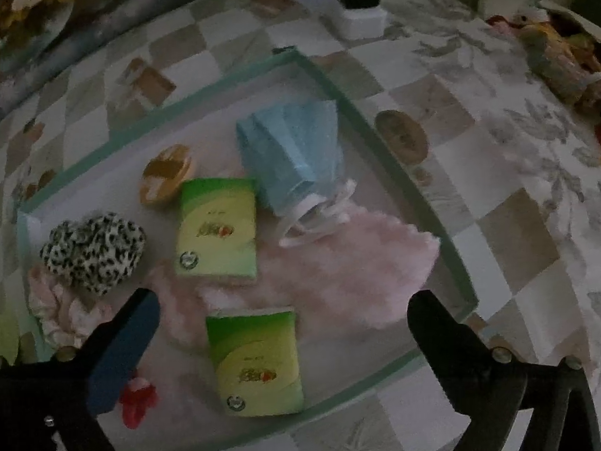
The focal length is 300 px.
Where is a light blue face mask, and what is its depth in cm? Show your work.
Location: (290, 149)
Opposite edges: (257, 182), (342, 161)
Apparent span = √((342 − 257)² + (182 − 161)²) = 88 px
Physical span ≈ 5.6 cm
Depth = focal length × physical span ÷ apparent span = 300 × 5.6 ÷ 88 = 19.1 cm
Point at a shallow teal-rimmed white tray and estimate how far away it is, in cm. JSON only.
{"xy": [187, 423], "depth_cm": 15.6}
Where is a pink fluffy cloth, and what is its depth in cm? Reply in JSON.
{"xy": [352, 281], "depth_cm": 15.6}
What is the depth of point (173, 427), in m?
0.155
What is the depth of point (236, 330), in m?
0.147
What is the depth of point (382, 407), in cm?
15.2
